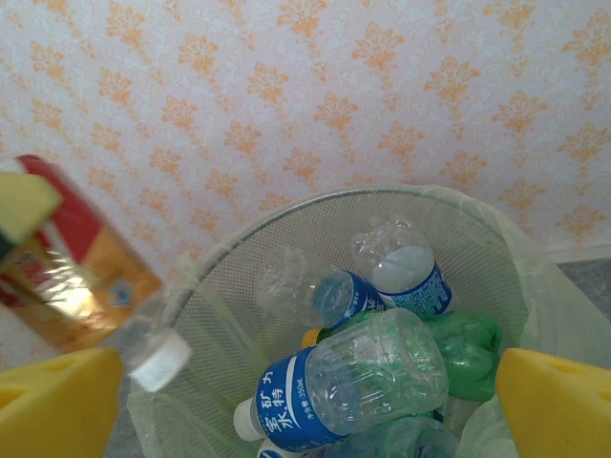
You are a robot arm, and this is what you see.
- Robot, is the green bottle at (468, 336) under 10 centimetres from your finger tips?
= no
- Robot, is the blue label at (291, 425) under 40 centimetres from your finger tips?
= yes
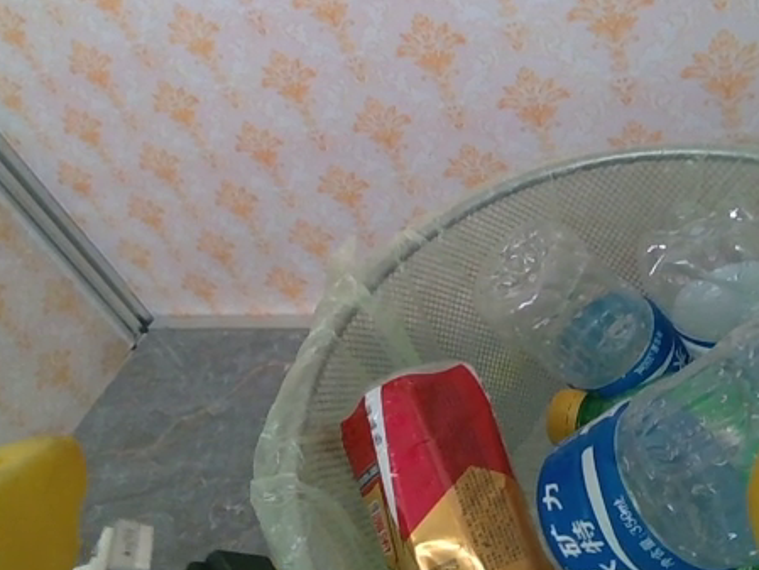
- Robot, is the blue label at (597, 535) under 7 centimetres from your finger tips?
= no
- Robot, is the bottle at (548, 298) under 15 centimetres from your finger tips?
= no
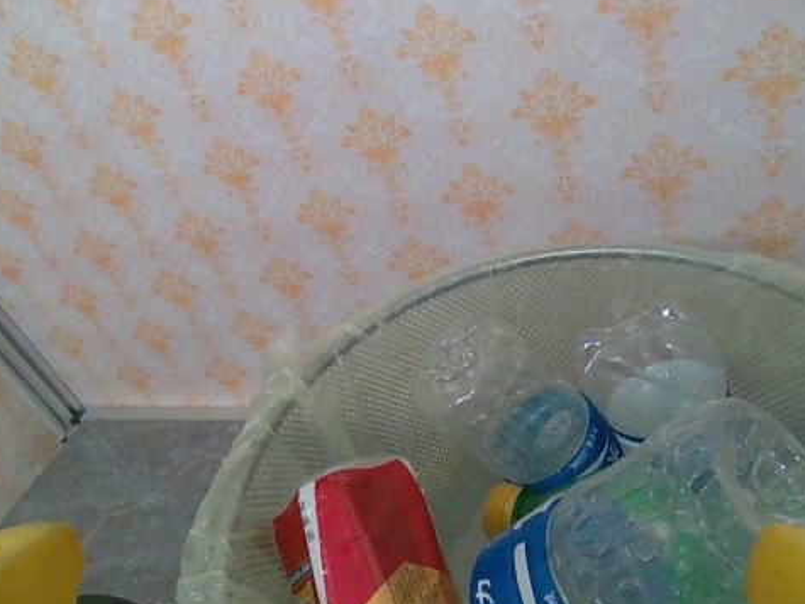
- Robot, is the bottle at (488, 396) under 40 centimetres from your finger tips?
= yes
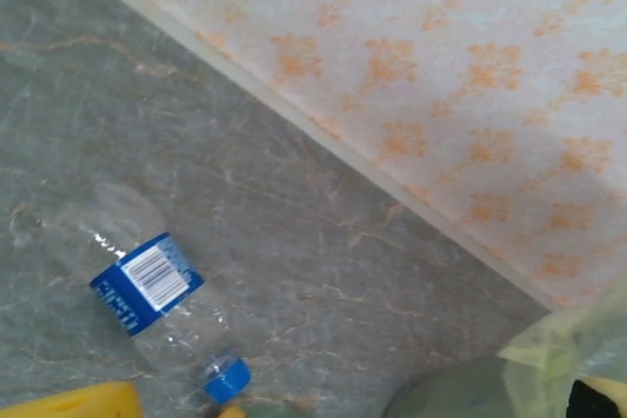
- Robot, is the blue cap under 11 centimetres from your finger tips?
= no
